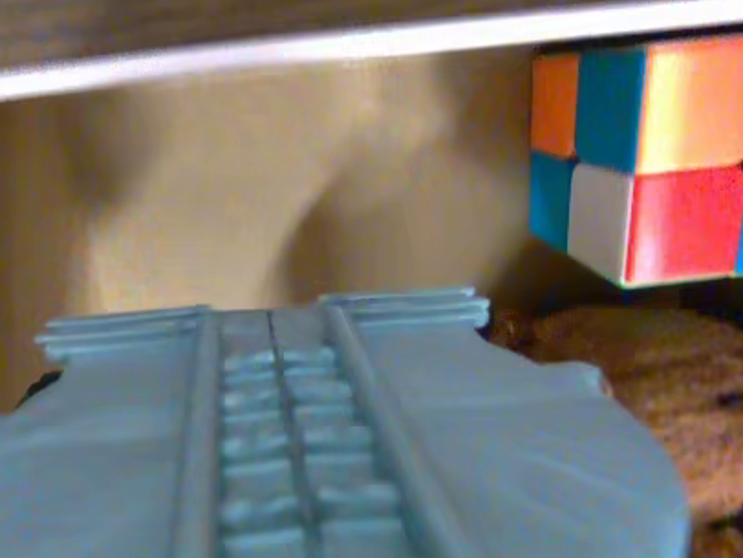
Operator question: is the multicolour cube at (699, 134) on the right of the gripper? Yes
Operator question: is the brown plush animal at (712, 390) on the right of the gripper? Yes
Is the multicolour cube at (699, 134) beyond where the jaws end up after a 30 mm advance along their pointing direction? Yes
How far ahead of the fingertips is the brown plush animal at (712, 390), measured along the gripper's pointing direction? Around 36 mm
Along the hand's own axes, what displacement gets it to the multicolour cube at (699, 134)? Right by 84 mm; up by 48 mm; forward by 49 mm
